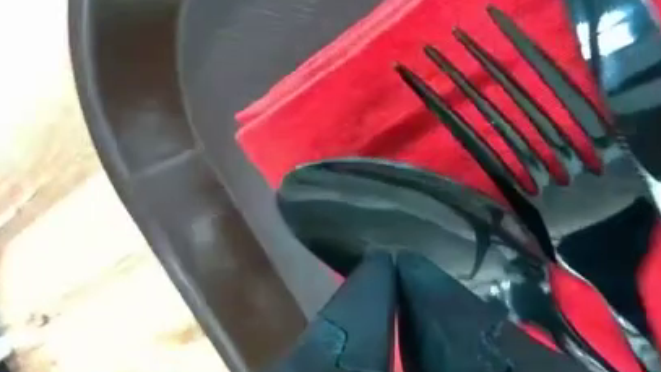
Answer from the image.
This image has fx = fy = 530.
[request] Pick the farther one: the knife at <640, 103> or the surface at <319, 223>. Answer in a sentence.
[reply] Of the pair the knife at <640, 103> and the surface at <319, 223>, the one farther out is the surface at <319, 223>.
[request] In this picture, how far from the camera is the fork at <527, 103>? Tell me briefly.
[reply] The fork at <527, 103> lies at roughly 10.3cm from the camera.
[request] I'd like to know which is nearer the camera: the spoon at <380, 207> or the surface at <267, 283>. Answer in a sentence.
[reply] Of the spoon at <380, 207> and the surface at <267, 283>, the one in front from the camera's view is the spoon at <380, 207>.
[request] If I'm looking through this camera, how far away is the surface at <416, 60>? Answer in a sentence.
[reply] The surface at <416, 60> has a depth from the camera of 10.8cm.
